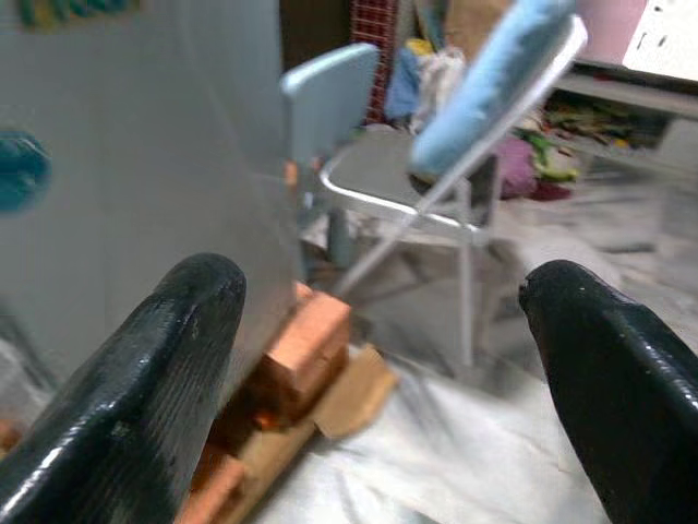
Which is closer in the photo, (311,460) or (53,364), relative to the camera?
(53,364)

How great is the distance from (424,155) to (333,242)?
0.441 metres

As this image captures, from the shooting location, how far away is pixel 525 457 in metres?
0.888

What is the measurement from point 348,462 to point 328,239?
23.14 inches

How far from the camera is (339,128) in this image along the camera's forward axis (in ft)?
3.195

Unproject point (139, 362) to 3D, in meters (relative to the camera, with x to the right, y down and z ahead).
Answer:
(-0.029, 0.015, 0.060)

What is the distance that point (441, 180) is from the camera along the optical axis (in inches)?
34.31

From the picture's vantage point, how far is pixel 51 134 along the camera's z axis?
350 mm

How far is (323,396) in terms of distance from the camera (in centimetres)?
93.0

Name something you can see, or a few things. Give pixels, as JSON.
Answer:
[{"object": "folding chair", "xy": [435, 186]}]

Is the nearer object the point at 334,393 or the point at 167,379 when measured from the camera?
the point at 167,379

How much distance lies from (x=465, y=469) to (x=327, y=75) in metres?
0.807

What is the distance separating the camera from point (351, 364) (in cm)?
94.4

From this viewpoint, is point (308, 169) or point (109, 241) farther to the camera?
point (308, 169)

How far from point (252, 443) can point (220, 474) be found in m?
0.109

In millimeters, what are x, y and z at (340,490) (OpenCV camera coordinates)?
(-15, 437, 824)

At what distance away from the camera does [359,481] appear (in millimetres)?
836

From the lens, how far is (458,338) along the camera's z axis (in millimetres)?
1117
